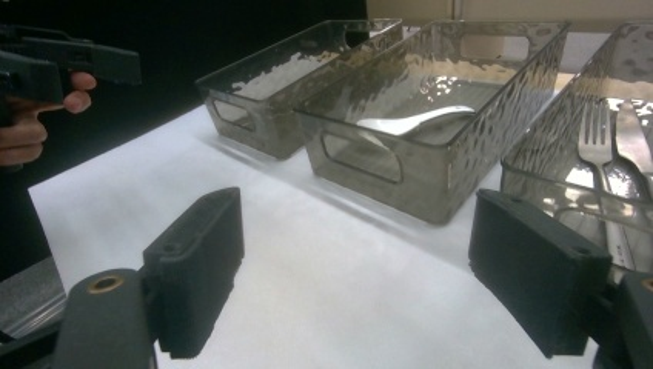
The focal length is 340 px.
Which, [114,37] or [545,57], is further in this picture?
[114,37]

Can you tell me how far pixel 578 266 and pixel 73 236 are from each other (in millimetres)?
425

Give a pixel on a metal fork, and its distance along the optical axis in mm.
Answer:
(595, 139), 303 mm

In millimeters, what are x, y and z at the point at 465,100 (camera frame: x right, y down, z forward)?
(170, -102, 405)

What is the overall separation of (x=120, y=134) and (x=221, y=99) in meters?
0.29

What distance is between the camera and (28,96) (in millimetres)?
198

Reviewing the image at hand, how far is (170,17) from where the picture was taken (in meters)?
0.55

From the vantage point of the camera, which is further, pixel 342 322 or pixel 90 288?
pixel 342 322

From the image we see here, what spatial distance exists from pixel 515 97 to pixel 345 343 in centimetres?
24.0

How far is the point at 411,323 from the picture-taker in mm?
207

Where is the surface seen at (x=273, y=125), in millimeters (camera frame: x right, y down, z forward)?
(-56, -63, 358)

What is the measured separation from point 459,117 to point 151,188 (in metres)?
0.36

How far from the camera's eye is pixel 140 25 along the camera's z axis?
53.2 centimetres

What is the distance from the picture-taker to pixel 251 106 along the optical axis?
1.173 feet

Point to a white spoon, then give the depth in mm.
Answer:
(416, 122), 362 mm

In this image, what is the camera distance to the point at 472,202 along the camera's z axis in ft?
0.90

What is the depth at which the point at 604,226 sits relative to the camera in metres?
0.17

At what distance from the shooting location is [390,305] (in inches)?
8.65
